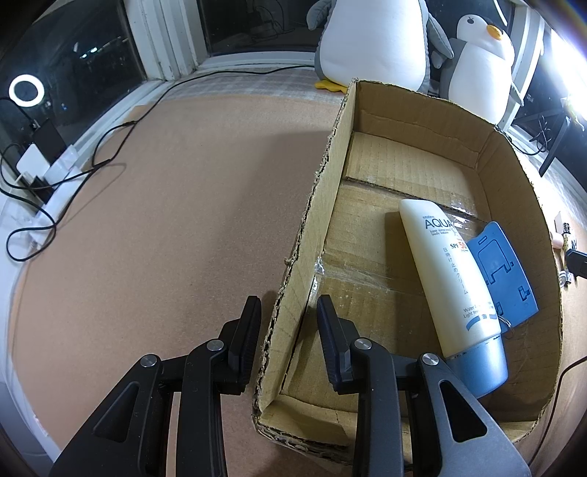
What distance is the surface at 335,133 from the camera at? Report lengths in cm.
Roughly 12.2 cm.
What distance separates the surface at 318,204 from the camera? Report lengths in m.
Roughly 0.110 m.
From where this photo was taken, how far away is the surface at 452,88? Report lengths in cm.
Roughly 22.0 cm.
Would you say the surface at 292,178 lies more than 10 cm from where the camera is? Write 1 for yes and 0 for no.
1
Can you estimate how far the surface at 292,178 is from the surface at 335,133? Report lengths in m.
Roughly 0.071 m.
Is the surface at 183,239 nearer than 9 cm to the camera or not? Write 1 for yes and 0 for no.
0
